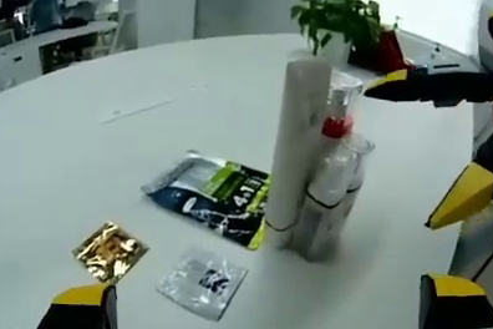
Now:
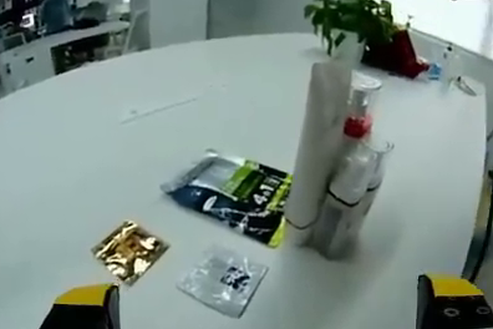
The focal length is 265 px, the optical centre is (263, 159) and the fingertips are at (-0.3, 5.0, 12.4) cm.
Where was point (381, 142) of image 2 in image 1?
[362, 142]
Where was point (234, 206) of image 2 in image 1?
[214, 208]
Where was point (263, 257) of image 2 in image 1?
[242, 259]
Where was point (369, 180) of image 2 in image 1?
[348, 181]
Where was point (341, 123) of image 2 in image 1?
[320, 124]
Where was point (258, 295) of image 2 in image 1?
[237, 299]
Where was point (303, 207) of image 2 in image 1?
[281, 209]
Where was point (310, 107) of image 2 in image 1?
[286, 107]
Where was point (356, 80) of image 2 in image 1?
[337, 79]
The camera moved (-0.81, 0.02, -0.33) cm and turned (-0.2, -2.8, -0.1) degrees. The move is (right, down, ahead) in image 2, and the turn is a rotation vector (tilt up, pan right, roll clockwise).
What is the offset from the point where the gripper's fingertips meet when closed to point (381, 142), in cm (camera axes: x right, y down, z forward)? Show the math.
Same point in image 1: (362, 142)
Lens distortion: small
Corrected for the turn = (362, 142) rotated by (0.2, 2.8, 0.1) degrees = (377, 141)
Disparity in x = 377 − 381 = -4 px, too small to triangulate
Estimated depth ≈ 21.6 cm
Right of the camera ≈ 10.4 cm
Down from the camera ≈ -1.5 cm
From the fingertips = (right, down, depth) − fingertips = (10.4, -1.5, 21.6) − (-0.3, 5.0, 12.4) = (10.7, -6.5, 9.2) cm
Would closing now pinch that exact spot? no
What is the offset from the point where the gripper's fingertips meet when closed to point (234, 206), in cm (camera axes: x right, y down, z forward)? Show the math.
Same point in image 1: (214, 208)
Lens distortion: small
Corrected for the turn = (214, 208) rotated by (0.2, 2.8, 0.1) degrees = (227, 207)
Disparity in x = 227 − 234 = -7 px, too small to triangulate
Estimated depth ≈ 30.5 cm
Right of the camera = (x − centre x) × depth ÷ focal length = (234 − 263) × 30.5 ÷ 265 = -3.3 cm
Down from the camera = (y − centre y) × depth ÷ focal length = (206 − 159) × 30.5 ÷ 265 = 5.4 cm
From the fingertips = (right, down, depth) − fingertips = (-3.3, 5.4, 30.5) − (-0.3, 5.0, 12.4) = (-3.0, 0.4, 18.1) cm
Would closing now pinch that exact spot? no
